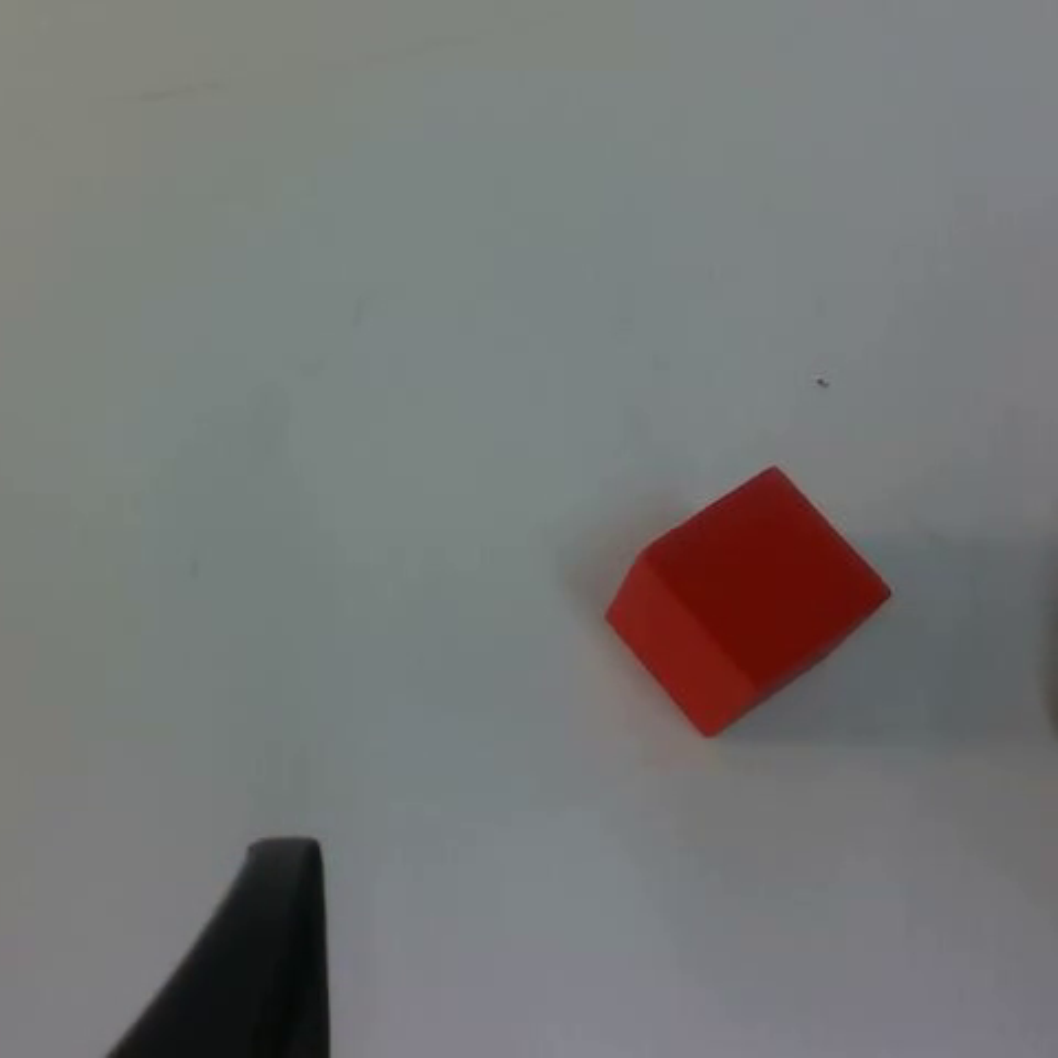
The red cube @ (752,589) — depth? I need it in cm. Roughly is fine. 36 centimeters
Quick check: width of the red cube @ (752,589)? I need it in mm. 64 millimeters
